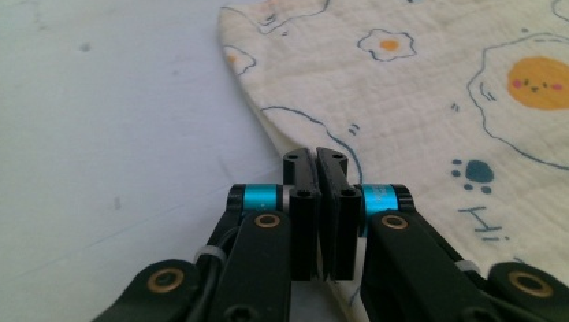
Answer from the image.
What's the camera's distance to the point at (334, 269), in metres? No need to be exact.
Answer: 0.08 metres.
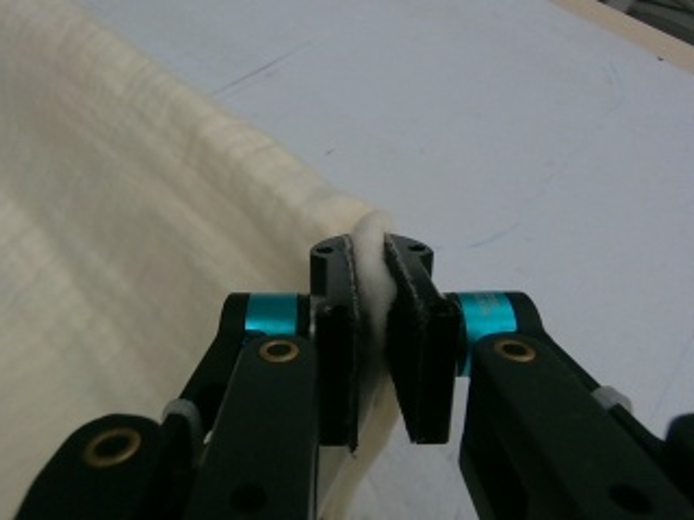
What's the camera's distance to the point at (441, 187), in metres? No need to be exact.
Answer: 0.19 metres.
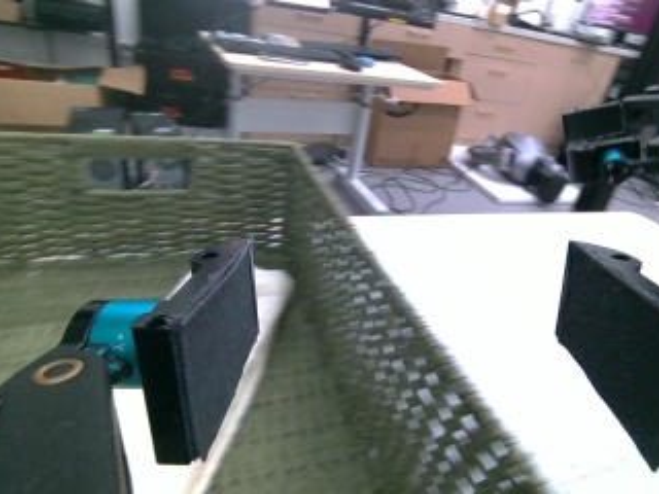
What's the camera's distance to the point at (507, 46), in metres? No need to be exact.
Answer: 2.90 metres.
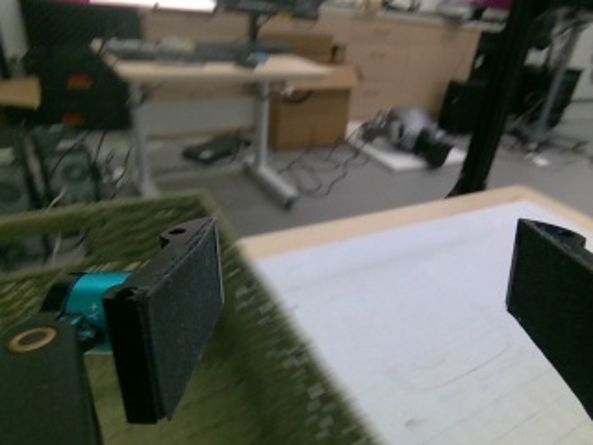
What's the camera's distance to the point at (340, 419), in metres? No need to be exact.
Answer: 0.18 metres.
